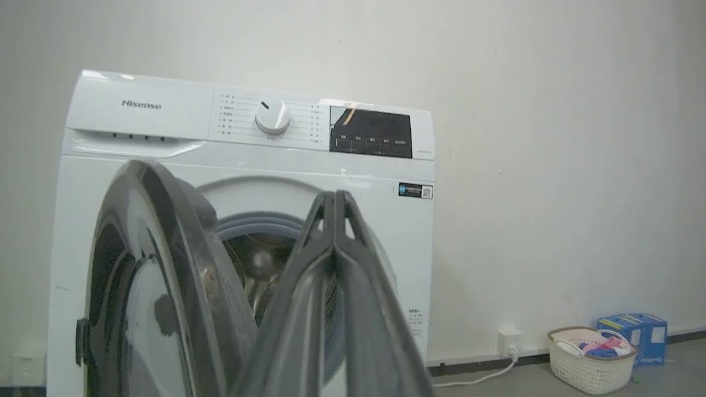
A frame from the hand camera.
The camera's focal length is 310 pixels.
point 671,246 depth value - 1.41 m
point 333,58 camera range - 1.03 m
point 337,4 range from camera - 1.02 m
point 646,305 z distance from camera - 1.40 m
point 411,66/point 652,59 closer to camera - point 411,66
camera-to-point 630,52 distance - 1.31 m
